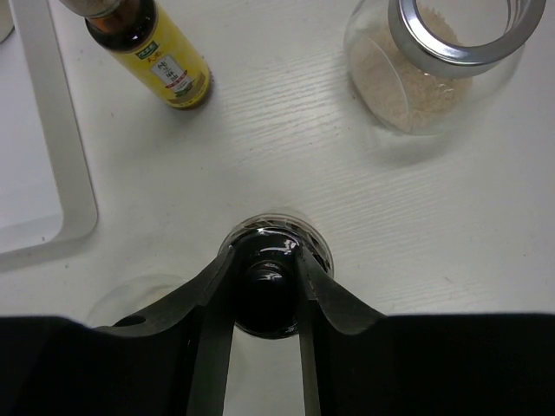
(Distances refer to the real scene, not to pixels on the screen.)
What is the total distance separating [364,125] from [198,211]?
14.8 cm

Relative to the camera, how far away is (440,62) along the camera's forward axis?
6.71 inches

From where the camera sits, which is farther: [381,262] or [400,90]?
[381,262]

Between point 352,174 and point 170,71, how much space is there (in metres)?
0.149

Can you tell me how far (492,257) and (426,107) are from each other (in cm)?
13.9

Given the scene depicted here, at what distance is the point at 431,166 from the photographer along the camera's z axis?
26.5 cm

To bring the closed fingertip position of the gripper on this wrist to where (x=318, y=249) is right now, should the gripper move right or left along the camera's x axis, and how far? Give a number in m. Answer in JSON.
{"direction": "right", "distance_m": 0.025}

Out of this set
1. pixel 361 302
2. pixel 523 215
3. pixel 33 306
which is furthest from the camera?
pixel 33 306

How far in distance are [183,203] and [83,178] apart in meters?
0.080

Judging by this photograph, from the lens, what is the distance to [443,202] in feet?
0.869

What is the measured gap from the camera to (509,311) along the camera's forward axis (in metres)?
0.264

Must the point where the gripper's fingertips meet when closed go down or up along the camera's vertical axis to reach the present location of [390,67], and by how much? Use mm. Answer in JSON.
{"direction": "up", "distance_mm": 104}

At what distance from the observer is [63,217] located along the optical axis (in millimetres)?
237

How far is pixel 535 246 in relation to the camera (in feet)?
0.860

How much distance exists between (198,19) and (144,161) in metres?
0.122

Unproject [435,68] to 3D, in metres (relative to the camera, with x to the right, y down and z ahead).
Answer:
(0.081, -0.074, 0.176)

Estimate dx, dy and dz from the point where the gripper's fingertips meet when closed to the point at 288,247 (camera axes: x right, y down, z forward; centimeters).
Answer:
(0.9, -0.3, 0.5)

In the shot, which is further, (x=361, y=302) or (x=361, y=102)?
(x=361, y=102)

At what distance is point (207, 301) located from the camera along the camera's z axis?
8.7 centimetres

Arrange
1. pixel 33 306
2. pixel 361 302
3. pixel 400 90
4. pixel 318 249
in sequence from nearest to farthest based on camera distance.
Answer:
pixel 361 302 → pixel 318 249 → pixel 400 90 → pixel 33 306

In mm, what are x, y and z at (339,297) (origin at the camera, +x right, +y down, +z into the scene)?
(16, 23, 89)

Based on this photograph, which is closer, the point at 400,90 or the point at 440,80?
the point at 440,80

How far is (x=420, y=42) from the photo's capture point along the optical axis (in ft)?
0.536

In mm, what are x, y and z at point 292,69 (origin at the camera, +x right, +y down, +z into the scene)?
(11, -111, 269)

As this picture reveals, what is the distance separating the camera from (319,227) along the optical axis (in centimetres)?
27.0

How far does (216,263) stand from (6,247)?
0.209 metres

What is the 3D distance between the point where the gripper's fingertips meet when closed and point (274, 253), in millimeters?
3
